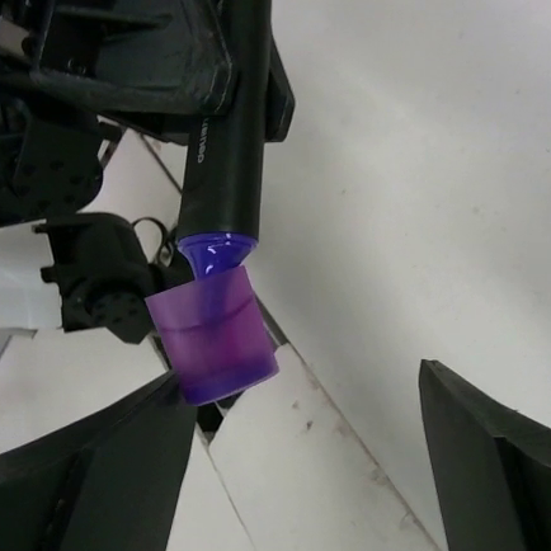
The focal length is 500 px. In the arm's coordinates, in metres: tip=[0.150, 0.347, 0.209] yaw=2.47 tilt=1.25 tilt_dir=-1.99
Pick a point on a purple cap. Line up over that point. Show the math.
Purple cap: pixel (206, 318)
Spot straight below the gripper: (514, 412)
Gap right in the image ≈ -0.004 m
Gap up in the image ≈ 0.010 m
Image right, in the arm's axes = (cos(yaw), sin(yaw)) = (cos(2.47), sin(2.47)) = (-0.783, 0.622)
Image up, in the arm's axes = (-sin(yaw), cos(yaw)) = (-0.622, -0.783)
Move = gap right × image right + gap up × image up = -0.004 × (-0.783, 0.622) + 0.010 × (-0.622, -0.783) = (-0.003, -0.010) m
New position = tip + move = (0.150, 0.347) + (-0.003, -0.010) = (0.147, 0.337) m
Distance to move = √((-0.003)² + (-0.010)²) = 0.010 m
Lined up to begin with (within 0.02 m)? 0.010 < 0.02, so yes
